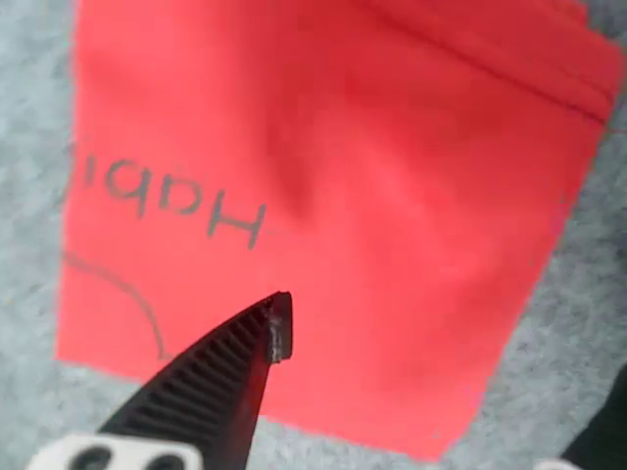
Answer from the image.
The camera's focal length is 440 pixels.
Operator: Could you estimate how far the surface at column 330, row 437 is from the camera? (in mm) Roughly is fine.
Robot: 202
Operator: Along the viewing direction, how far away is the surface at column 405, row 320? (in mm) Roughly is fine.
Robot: 173
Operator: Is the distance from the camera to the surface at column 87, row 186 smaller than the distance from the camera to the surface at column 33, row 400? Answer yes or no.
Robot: yes
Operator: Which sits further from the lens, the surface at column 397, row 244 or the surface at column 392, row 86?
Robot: surface at column 397, row 244
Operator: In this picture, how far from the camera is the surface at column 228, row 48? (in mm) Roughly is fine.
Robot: 135
